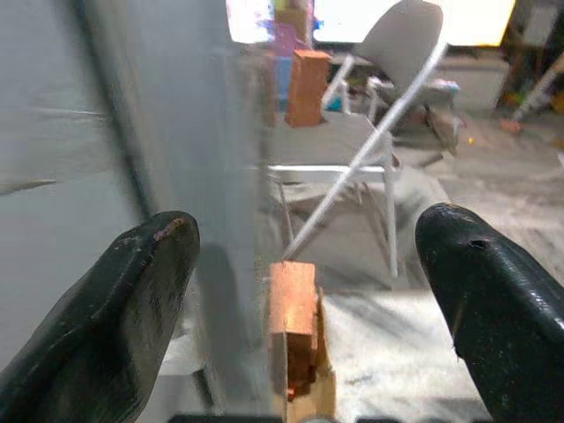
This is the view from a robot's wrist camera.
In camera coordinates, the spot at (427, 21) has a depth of 82.8 centimeters.
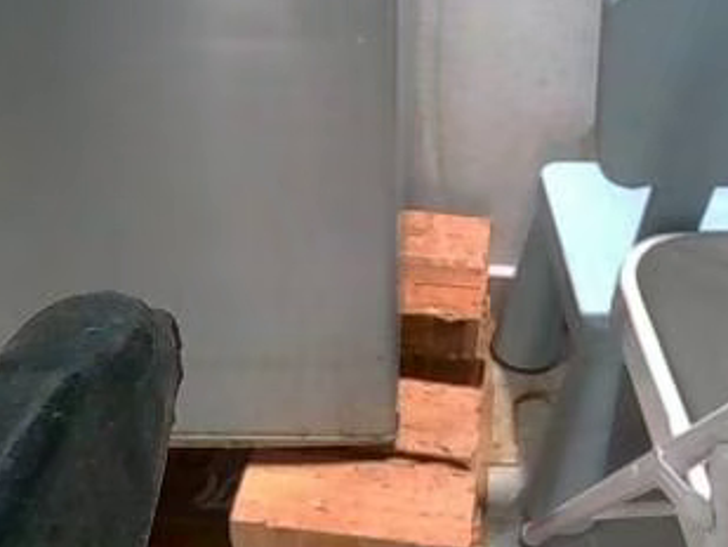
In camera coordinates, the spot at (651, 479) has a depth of 60.9 centimeters.
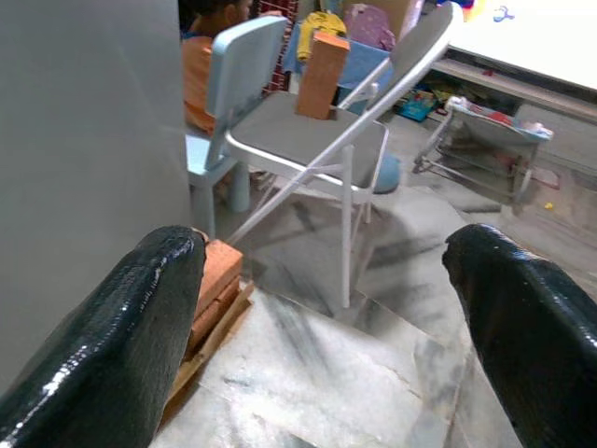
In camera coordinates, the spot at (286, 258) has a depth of 121.8 centimeters.
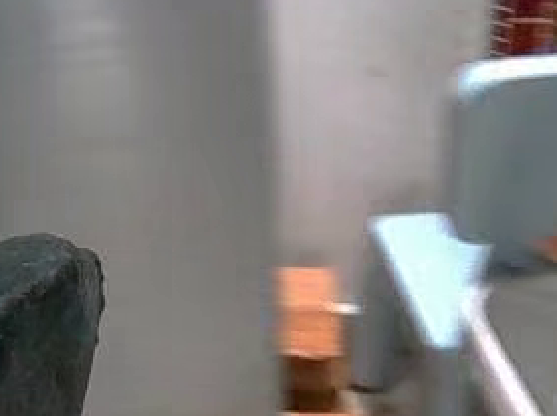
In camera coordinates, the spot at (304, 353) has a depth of 102.9 centimeters.
